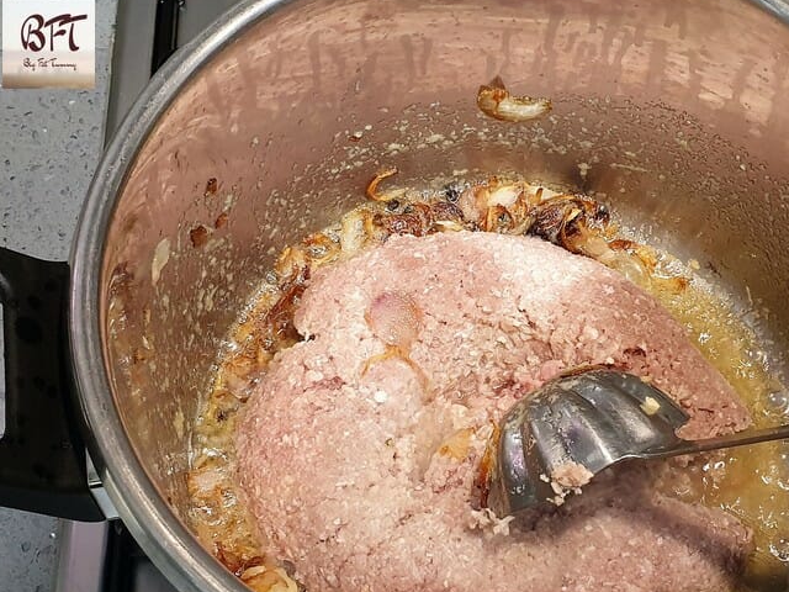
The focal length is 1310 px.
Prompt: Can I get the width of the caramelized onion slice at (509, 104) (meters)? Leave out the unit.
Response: 0.012

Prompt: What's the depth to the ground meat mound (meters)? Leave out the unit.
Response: 0.371

